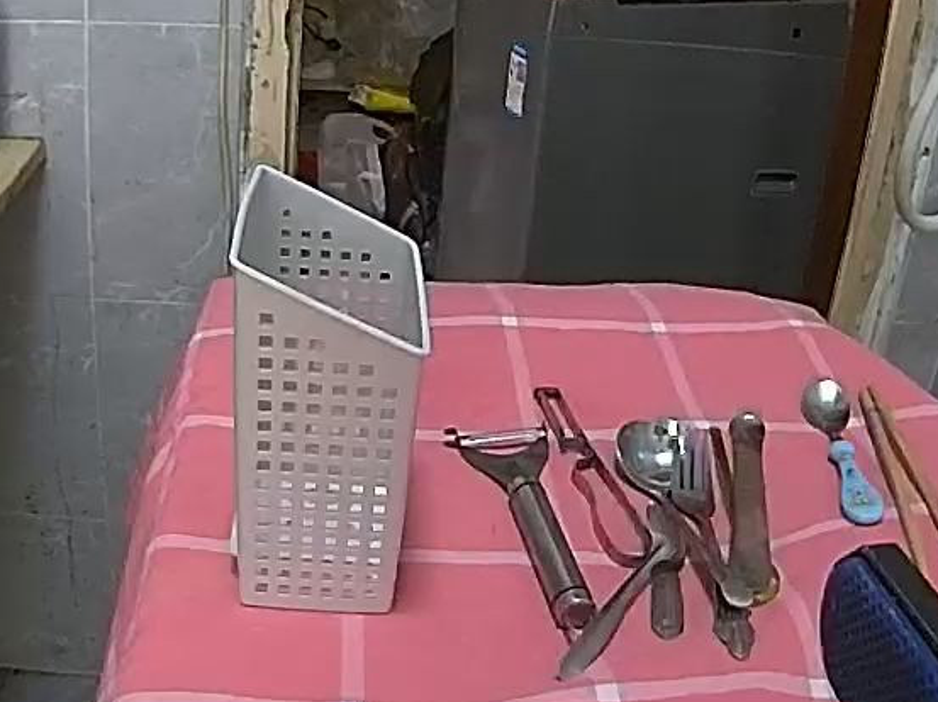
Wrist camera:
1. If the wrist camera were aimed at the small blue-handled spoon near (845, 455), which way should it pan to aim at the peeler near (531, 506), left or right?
left
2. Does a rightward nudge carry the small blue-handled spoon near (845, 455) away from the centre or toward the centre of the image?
away from the centre
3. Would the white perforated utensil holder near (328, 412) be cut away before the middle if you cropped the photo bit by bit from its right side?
no
